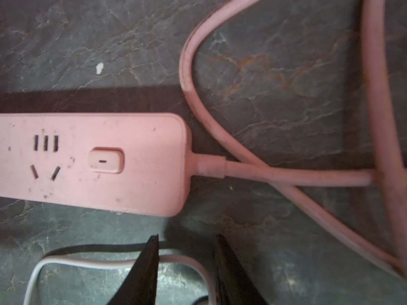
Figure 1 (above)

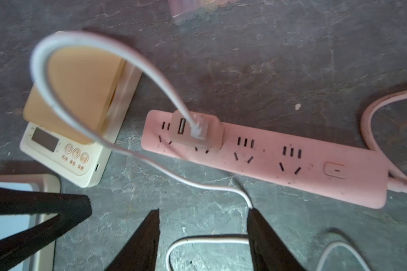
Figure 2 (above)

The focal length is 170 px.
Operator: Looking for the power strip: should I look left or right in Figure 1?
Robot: Left
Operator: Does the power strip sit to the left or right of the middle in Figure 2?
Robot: Right
